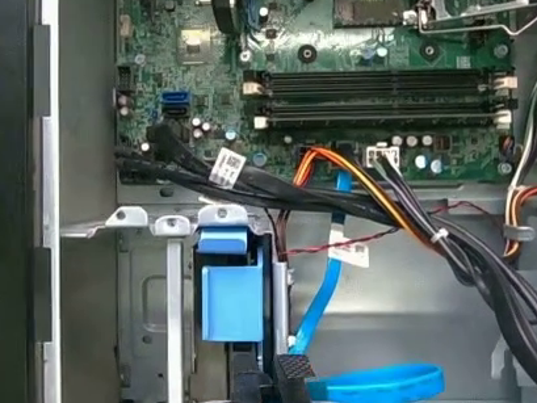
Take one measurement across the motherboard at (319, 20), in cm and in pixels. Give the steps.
Real span ≈ 23.5 cm
Endpoints: (117, 20), (506, 20)
Span in pixels = 506 - 117 = 389 px
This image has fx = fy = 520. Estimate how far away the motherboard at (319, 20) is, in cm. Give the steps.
Distance = focal length × real span / span in pixels = 520 × 23.5 / 389 = 31.4 cm
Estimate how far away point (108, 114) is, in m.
0.306
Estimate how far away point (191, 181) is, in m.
0.268
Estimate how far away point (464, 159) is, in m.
0.317
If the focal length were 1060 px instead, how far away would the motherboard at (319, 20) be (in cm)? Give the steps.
Distance = focal length × real span / span in pixels = 1060 × 23.5 / 389 = 64.0 cm
